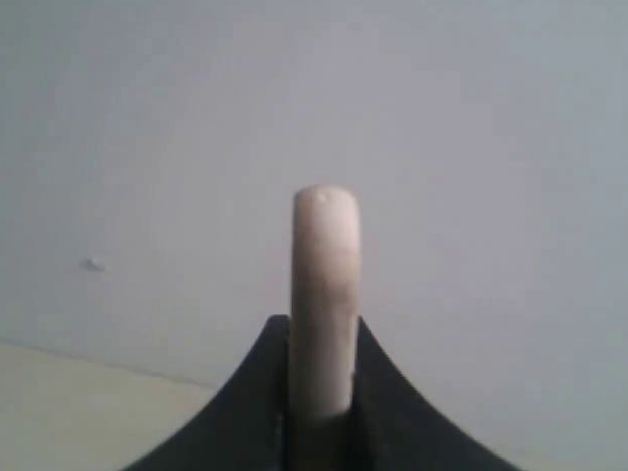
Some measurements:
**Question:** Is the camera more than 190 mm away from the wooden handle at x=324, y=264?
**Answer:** no

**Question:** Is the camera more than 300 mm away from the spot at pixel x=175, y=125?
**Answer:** yes

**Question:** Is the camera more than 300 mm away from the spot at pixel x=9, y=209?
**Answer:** yes

